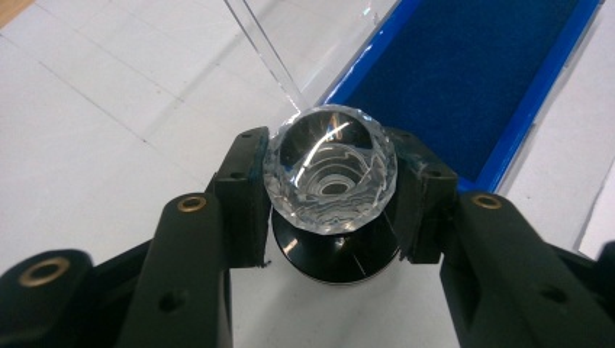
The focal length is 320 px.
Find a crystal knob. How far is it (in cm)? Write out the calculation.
Pixel: (329, 164)
Edge pixels: (330, 105), (330, 234)
Size in pixels = 234 - 105 = 129 px
True size: about 4.2 cm
Distance from the camera = focal length * true size / size in pixels = 320 * 4.2 / 129 = 10.4 cm
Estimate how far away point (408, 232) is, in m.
0.090
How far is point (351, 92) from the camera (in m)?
0.148
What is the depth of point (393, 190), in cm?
9.5
